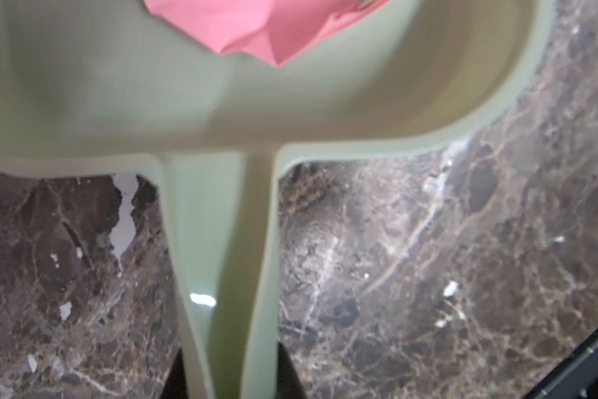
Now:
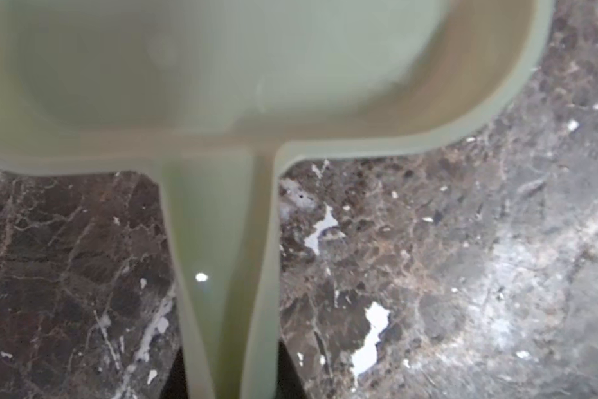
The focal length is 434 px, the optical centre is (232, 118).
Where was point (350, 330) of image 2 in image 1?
[100, 208]
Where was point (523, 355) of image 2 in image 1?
hidden
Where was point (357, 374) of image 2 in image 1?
[119, 257]
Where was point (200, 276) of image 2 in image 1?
moved
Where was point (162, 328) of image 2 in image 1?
out of view
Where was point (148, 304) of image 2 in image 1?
out of view
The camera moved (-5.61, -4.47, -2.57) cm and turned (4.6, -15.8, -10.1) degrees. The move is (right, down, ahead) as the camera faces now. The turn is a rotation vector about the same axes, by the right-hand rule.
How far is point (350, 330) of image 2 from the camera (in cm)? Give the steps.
Same point in image 1: (100, 208)
Lens distortion: small, but non-square pixels can throw off triangulation
Estimated depth ≈ 17.4 cm
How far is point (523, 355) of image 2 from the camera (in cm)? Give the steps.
Same point in image 1: hidden, so can't triangulate
Estimated depth ≈ 14.9 cm
